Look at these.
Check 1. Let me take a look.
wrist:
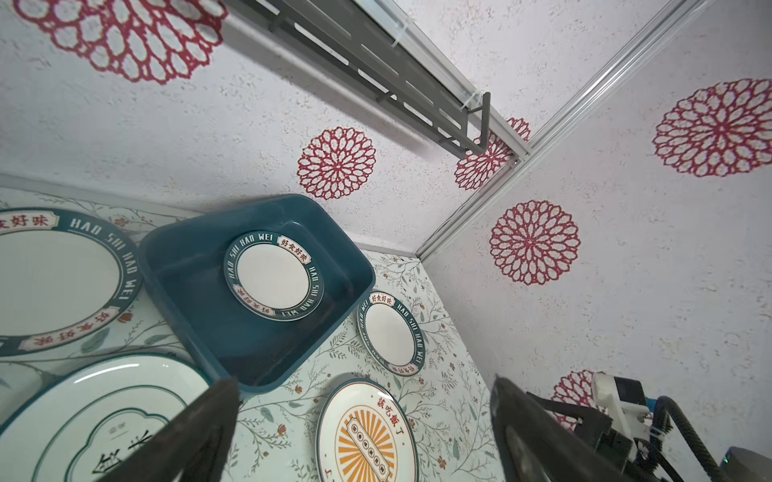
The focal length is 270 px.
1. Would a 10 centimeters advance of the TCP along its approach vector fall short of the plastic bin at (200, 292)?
yes
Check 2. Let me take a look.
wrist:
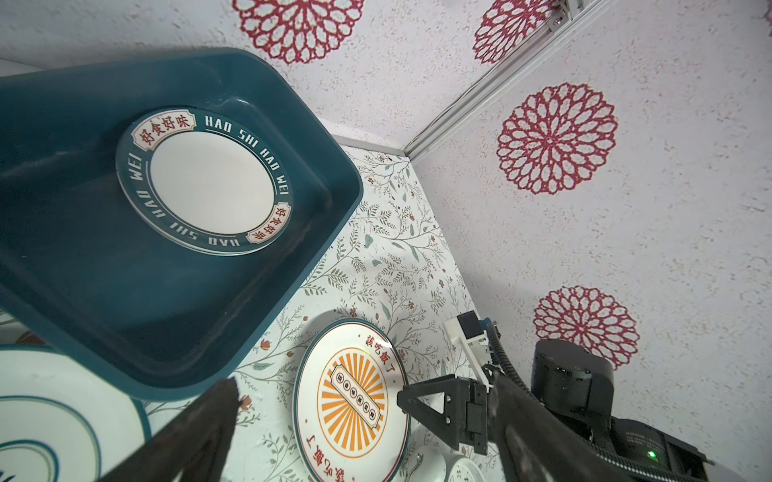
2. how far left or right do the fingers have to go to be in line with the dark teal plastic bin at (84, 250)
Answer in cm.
left 23.6
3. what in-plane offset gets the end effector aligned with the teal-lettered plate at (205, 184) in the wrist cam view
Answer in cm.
left 18.1 and up 0.0
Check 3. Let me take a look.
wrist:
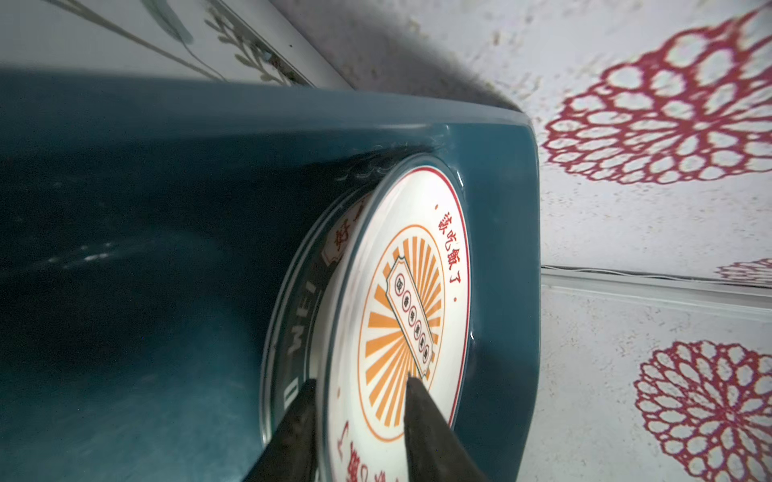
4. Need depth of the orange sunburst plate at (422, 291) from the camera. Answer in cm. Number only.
16.3
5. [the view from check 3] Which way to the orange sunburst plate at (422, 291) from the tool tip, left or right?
right
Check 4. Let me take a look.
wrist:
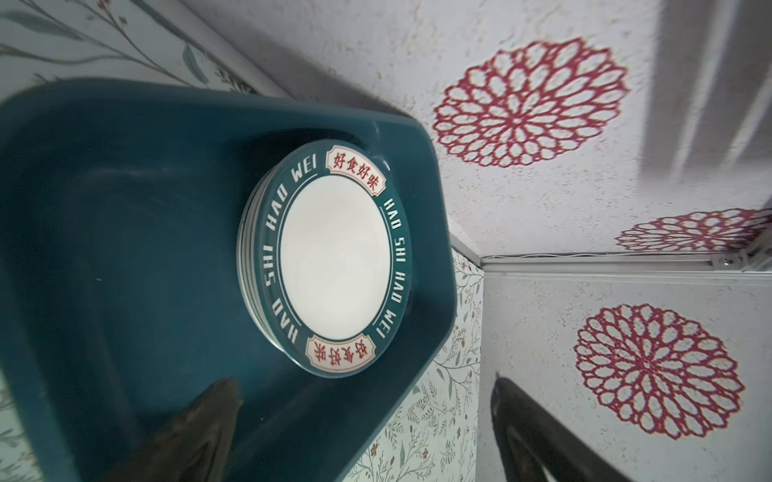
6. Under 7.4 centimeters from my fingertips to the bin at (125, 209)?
no
